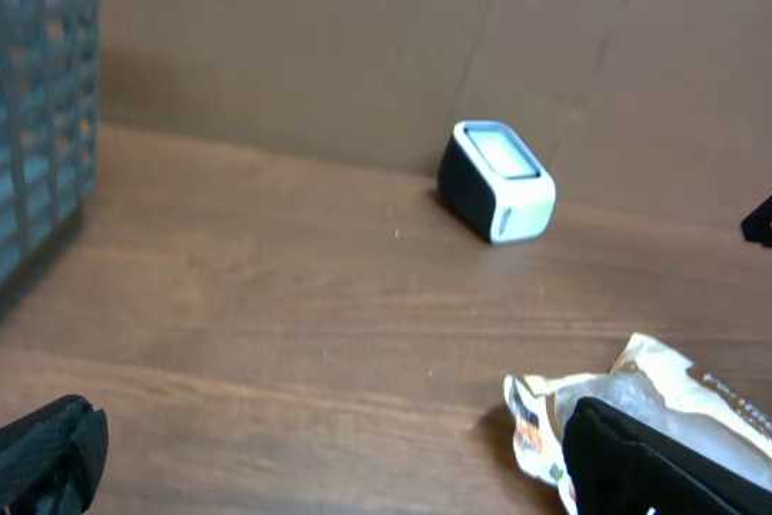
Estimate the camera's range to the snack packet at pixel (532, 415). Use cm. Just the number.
26.7
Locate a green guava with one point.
Not found
